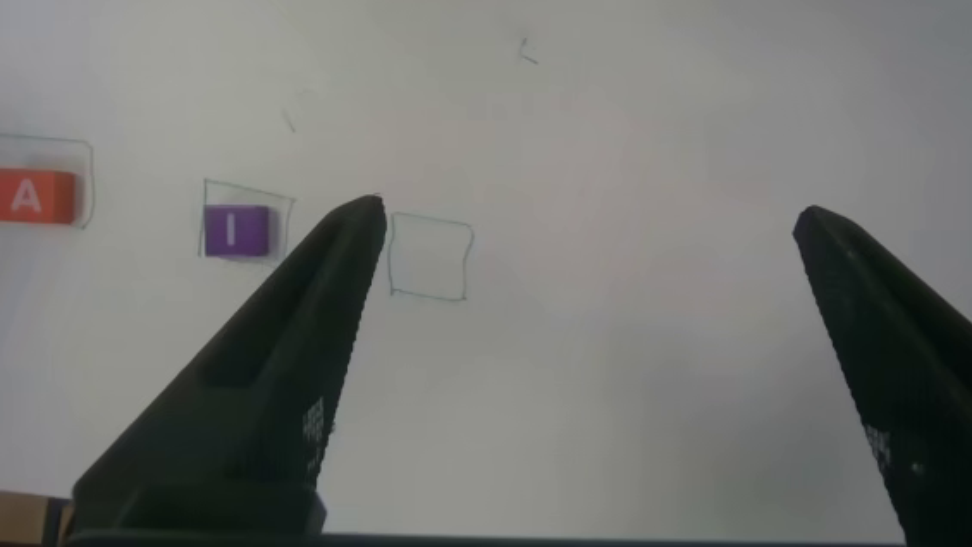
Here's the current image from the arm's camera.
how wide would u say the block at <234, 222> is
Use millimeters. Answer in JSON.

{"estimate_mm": 34}

